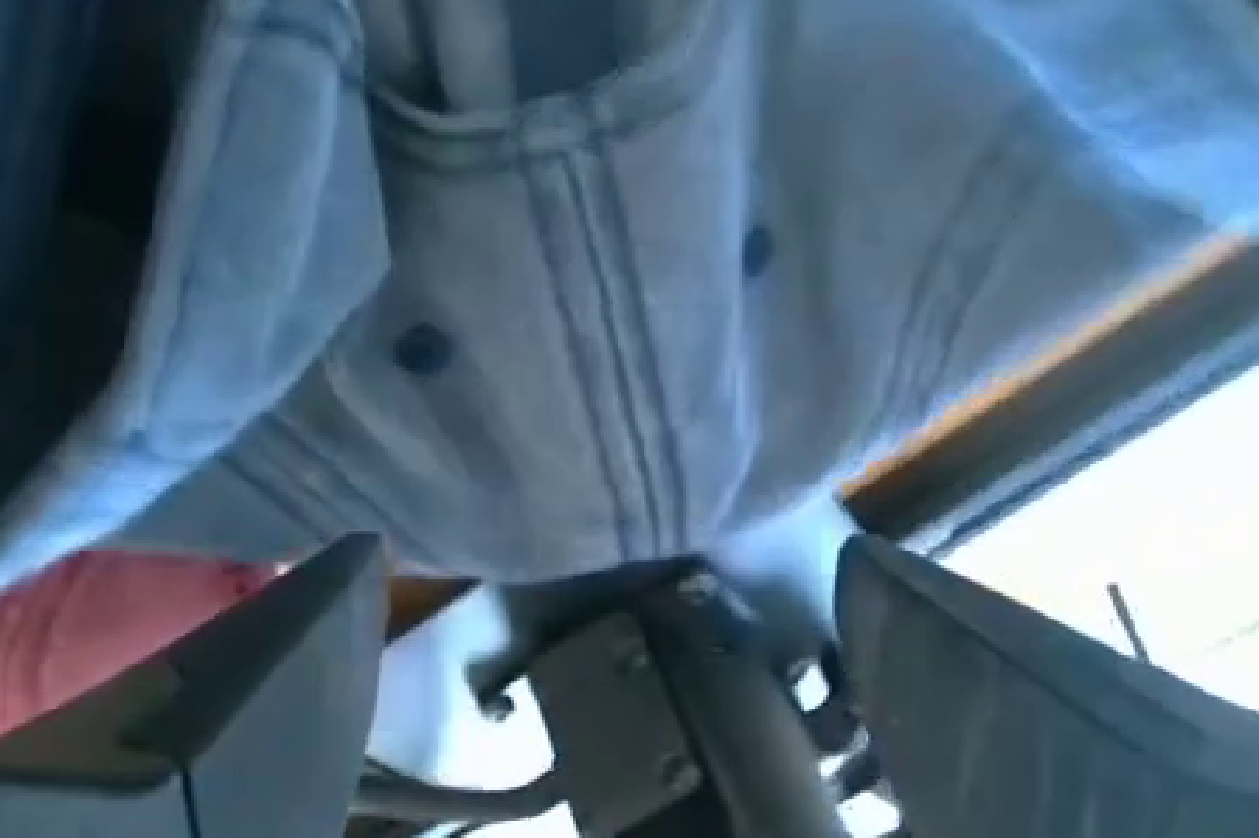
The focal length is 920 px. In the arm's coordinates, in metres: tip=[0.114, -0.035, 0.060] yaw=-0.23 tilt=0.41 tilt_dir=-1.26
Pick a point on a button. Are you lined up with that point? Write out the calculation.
Button: at (425, 347)
Where the gripper would land: (515, 342)
Gap right in the picture ≈ -0.015 m
Gap up in the picture ≈ 0.001 m
Picture right, in the arm's axes = (cos(yaw), sin(yaw)) = (cos(-0.23), sin(-0.23)) = (0.974, -0.228)
Picture up, in the arm's axes = (-sin(yaw), cos(yaw)) = (0.228, 0.974)
Move = gap right × picture right + gap up × picture up = -0.015 × (0.974, -0.228) + 0.001 × (0.228, 0.974) = (-0.014, 0.004) m
New position = tip + move = (0.114, -0.035) + (-0.014, 0.004) = (0.100, -0.031) m
Length of the move = √((-0.014)² + 0.004²) = 0.015 m
Lined up (within 0.02 m)? 0.015 < 0.02, so yes
